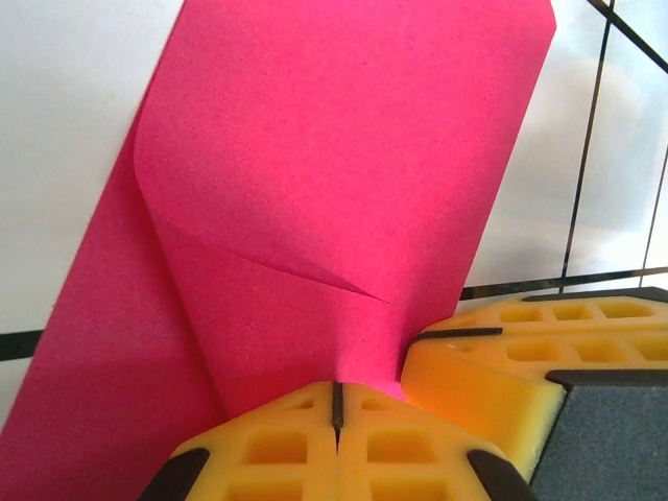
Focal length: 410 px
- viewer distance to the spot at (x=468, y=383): 9 centimetres
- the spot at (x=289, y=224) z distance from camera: 8 centimetres
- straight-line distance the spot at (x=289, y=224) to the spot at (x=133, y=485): 5 centimetres
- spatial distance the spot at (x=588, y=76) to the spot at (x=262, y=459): 16 centimetres
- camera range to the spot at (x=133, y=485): 7 centimetres
